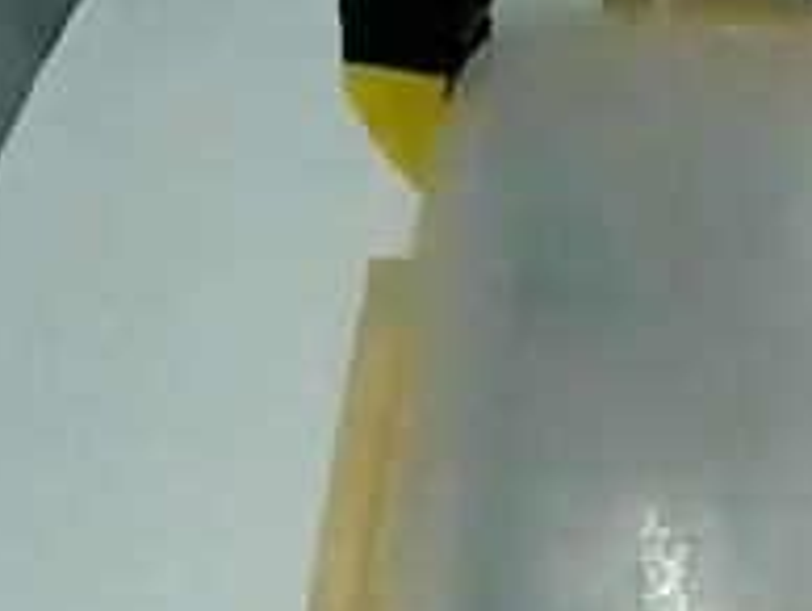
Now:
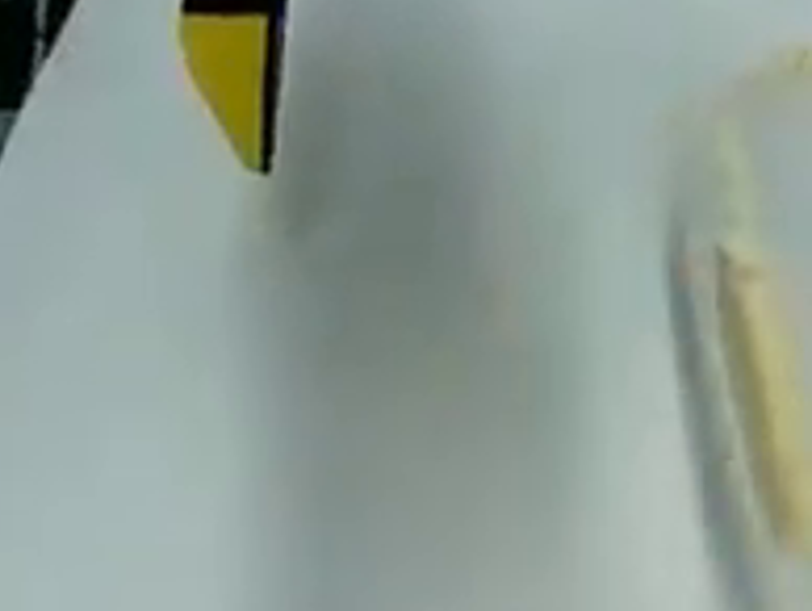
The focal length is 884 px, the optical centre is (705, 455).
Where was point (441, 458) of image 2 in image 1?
hidden
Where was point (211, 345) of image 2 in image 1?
[248, 181]
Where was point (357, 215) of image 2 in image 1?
hidden
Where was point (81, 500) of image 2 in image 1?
[102, 324]
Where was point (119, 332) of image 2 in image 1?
[168, 165]
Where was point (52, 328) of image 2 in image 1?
[110, 159]
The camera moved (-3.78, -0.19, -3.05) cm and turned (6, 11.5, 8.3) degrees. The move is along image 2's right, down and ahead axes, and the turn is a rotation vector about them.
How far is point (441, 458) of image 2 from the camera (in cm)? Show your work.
In image 1: hidden, so can't triangulate
Depth ≈ 22.0 cm
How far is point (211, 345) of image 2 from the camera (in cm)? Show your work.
In image 1: (248, 181)
Lens distortion: too large to triangulate
Depth ≈ 22.3 cm
